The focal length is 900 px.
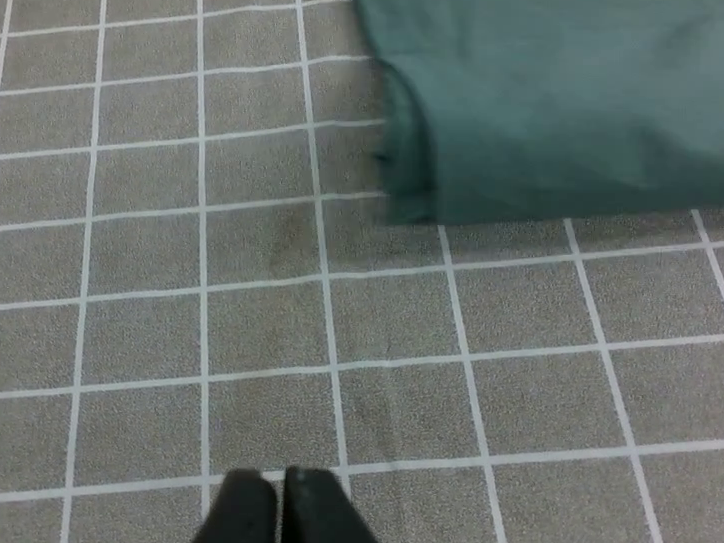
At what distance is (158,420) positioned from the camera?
12.34 inches

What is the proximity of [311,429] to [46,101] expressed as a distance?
203mm

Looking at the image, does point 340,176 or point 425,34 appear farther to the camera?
point 425,34

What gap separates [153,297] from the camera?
1.122 feet

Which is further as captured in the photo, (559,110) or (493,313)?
(559,110)

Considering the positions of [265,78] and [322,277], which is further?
[265,78]

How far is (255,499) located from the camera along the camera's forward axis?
3.99 inches

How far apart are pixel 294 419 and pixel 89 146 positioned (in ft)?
0.524

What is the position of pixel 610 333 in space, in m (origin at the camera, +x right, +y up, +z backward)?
(0.088, -0.022, -0.334)

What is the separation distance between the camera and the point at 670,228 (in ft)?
1.181

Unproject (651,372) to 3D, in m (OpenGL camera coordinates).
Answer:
(0.099, -0.035, -0.326)

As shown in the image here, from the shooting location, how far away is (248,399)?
0.318 metres

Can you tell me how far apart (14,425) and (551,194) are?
0.217 m

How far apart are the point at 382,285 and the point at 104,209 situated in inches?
4.73

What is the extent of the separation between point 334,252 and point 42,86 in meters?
0.165

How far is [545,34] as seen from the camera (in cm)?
41.6

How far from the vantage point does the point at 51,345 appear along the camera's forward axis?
330 millimetres

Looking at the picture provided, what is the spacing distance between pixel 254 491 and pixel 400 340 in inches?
9.03

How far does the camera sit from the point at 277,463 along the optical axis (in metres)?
0.305

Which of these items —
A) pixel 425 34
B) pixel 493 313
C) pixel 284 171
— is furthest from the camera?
pixel 425 34

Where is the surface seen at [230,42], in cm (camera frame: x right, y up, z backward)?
(-6.1, 10.7, -42.1)

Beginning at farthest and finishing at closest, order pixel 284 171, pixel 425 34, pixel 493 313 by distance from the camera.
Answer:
pixel 425 34 > pixel 284 171 > pixel 493 313

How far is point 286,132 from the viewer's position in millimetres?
389
